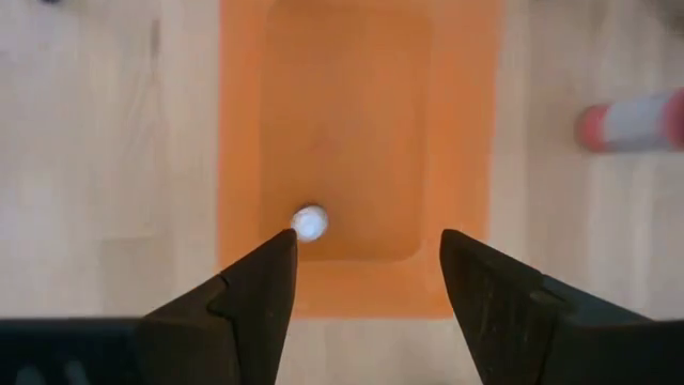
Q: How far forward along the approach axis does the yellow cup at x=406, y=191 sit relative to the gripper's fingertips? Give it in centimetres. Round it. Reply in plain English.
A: I can't find the yellow cup in this picture.
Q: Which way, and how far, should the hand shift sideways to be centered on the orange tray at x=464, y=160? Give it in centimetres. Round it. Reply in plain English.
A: Measured left/right from the fingertips, the orange tray at x=464, y=160 sits 7 cm to the right.
